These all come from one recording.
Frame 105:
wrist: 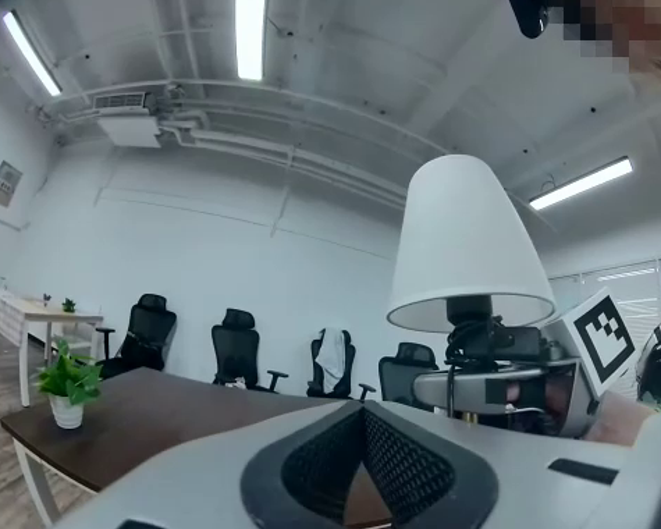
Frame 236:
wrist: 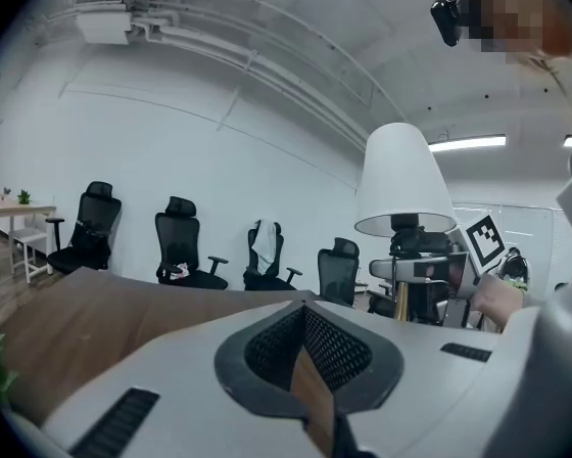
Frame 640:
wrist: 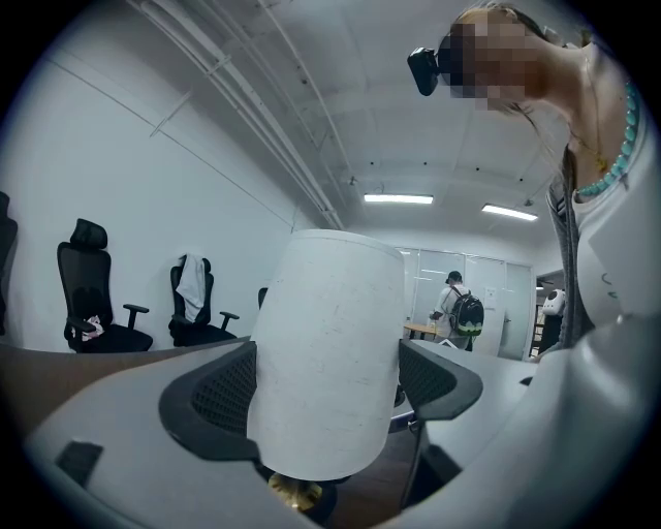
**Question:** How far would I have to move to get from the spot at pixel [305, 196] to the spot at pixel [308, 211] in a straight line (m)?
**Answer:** 0.33

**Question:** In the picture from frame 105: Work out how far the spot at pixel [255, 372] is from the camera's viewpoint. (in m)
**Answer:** 1.91

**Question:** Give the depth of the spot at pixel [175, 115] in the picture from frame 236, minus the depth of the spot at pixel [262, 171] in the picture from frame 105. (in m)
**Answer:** -1.30

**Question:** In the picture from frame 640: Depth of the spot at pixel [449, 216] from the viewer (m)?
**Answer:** 3.20

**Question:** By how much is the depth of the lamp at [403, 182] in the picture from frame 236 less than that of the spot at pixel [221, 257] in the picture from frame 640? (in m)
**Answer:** 1.47

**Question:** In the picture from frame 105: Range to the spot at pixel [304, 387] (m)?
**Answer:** 2.02

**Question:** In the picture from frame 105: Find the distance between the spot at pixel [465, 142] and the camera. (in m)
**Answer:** 2.34

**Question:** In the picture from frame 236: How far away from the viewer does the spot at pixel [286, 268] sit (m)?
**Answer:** 1.95

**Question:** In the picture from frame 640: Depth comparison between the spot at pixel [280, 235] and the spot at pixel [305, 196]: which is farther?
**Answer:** spot at pixel [305, 196]

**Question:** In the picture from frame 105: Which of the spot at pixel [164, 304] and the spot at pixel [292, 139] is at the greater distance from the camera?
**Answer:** spot at pixel [292, 139]

